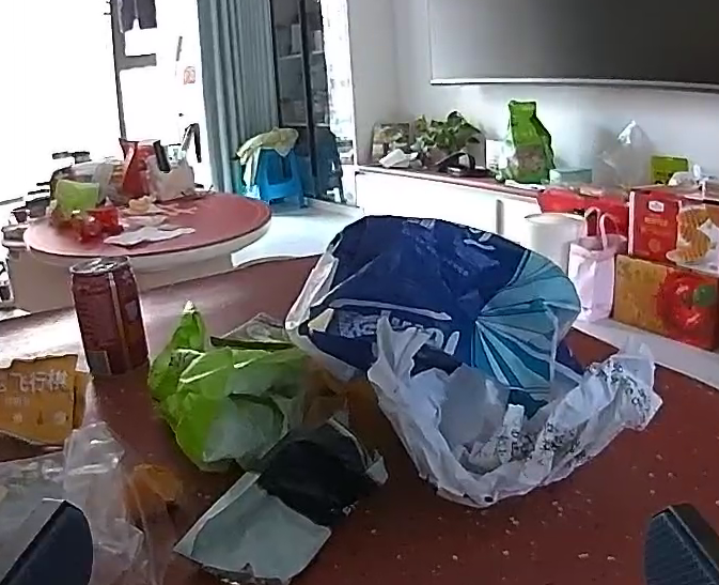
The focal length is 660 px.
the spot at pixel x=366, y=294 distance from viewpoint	0.30 m.
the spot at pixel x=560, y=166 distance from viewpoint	2.60 m.
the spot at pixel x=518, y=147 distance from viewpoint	2.50 m.
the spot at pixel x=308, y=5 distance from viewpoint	3.60 m.
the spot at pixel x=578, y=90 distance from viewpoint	2.45 m.
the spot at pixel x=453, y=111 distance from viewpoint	3.12 m.
